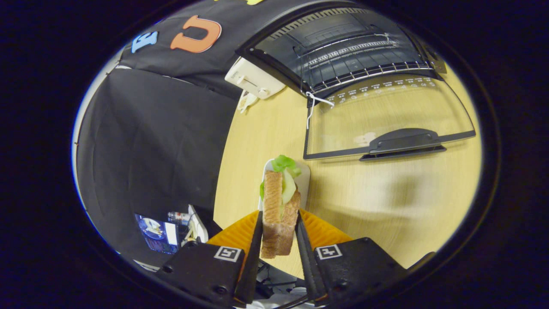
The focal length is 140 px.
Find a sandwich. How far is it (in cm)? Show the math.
Location: (283, 201)
Edge pixels: (263, 206), (299, 207)
Span in the image = sqrt((299 - 263)^2 + (207 - 206)^2) = 36 px
Real span ≈ 3.1 cm
Depth = focal length * real span / span in the image = 140 * 3.1 / 36 = 12.1 cm
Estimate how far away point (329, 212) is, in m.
0.167
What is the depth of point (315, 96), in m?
0.211
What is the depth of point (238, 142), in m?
0.430
